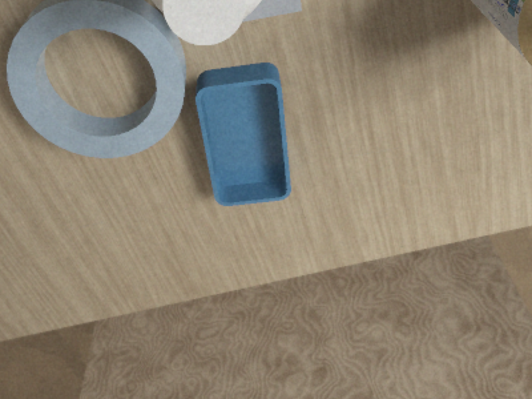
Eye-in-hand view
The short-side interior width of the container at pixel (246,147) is 0.05 m.
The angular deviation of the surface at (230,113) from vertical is 90 deg.
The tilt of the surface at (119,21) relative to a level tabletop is 0 deg.
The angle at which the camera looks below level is 51 deg.
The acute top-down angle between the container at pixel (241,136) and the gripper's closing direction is 81 deg.
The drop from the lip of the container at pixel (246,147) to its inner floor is 0.02 m.
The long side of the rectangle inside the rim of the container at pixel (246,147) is 0.09 m.
